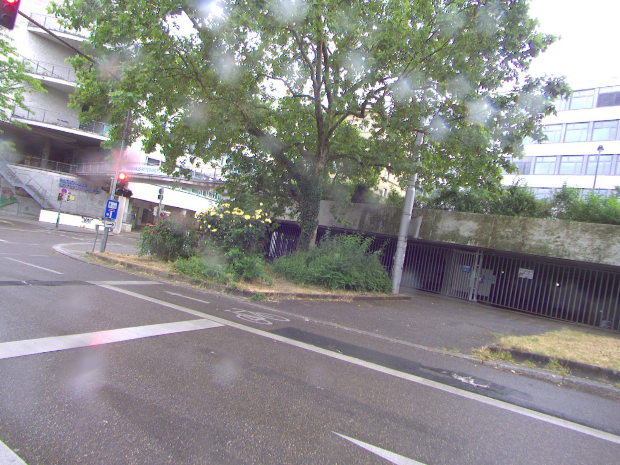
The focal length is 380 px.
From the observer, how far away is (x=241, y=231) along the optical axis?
11001mm

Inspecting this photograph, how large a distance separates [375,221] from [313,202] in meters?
6.39

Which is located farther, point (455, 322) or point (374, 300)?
point (374, 300)

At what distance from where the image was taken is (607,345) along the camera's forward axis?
341 inches

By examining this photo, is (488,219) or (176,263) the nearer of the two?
(176,263)

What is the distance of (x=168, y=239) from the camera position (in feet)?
43.7

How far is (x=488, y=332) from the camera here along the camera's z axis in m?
10.0

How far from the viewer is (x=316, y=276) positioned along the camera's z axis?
41.3 feet

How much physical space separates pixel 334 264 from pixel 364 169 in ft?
28.6

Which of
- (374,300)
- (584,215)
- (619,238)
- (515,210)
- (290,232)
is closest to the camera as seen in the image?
(374,300)

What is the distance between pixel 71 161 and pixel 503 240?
159 ft

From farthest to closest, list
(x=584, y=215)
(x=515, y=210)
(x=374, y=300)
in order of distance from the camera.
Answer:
(x=515, y=210) → (x=584, y=215) → (x=374, y=300)

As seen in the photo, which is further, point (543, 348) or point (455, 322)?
point (455, 322)

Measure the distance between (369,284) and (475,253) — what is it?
26.0ft

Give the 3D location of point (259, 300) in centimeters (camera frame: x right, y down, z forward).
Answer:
(-123, 162, 935)

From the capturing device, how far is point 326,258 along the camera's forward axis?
1345 cm

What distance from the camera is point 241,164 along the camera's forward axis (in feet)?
65.4

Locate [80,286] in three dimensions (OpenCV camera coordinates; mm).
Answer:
(-4863, 1098, 8032)

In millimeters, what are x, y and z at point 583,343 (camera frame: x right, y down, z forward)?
(6140, 2398, 8568)

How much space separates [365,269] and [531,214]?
29.9ft

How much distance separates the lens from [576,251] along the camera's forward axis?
50.7 ft

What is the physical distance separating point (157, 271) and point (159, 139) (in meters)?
10.0

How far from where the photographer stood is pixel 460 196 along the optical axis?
19442 mm
